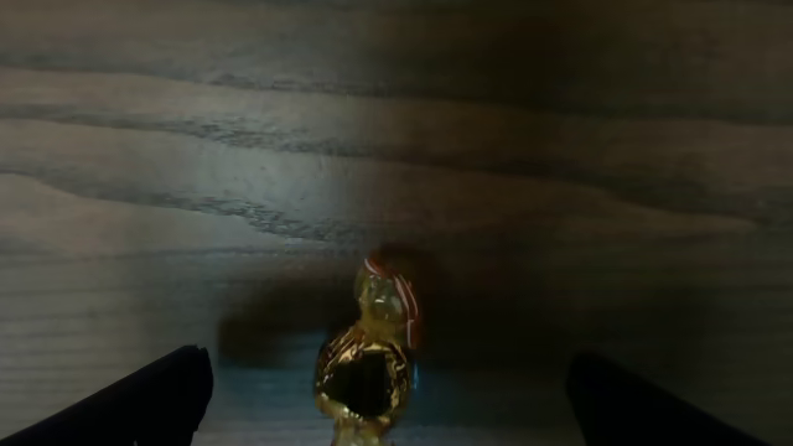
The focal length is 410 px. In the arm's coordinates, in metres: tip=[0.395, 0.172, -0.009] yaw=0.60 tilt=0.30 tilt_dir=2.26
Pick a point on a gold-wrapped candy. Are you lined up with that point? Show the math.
Gold-wrapped candy: at (368, 354)
Where the gripper would land: (395, 351)
Offset right in the image ≈ -0.006 m
Offset up in the image ≈ 0.004 m
Image right, in the arm's axes = (cos(yaw), sin(yaw)) = (cos(0.60), sin(0.60)) = (0.825, 0.565)
Image up, in the arm's axes = (-sin(yaw), cos(yaw)) = (-0.565, 0.825)
Move = offset right × image right + offset up × image up = -0.006 × (0.825, 0.565) + 0.004 × (-0.565, 0.825) = (-0.007, 0.000) m
Goal = tip + move = (0.395, 0.172) + (-0.007, 0.000) = (0.388, 0.172) m
Distance to move = √((-0.007)² + 0.000²) = 0.007 m
Lined up (within 0.02 m)? 0.007 < 0.02, so yes
